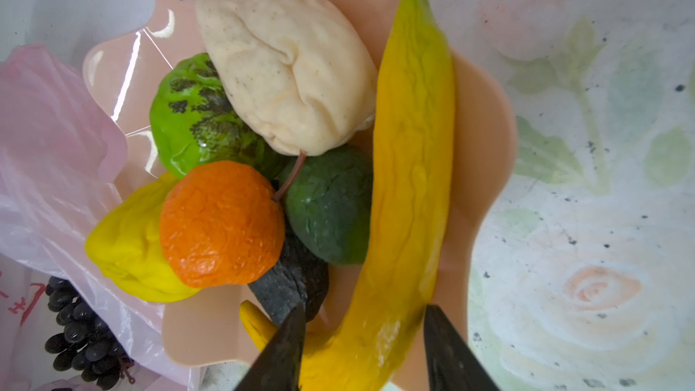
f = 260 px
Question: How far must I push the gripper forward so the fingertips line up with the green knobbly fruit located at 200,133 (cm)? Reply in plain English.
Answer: 5.3 centimetres in the pointing direction.

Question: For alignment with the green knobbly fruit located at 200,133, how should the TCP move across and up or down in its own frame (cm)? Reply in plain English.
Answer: You'd move 7.4 centimetres to the left and 4.8 centimetres up.

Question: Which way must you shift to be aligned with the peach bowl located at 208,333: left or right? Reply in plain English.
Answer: Confirmed: left.

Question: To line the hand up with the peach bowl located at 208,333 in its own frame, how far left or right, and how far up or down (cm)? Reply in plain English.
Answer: The sideways and vertical offset from the gripper's axis to the peach bowl located at 208,333 is 10.5 centimetres to the left and 8.4 centimetres down.

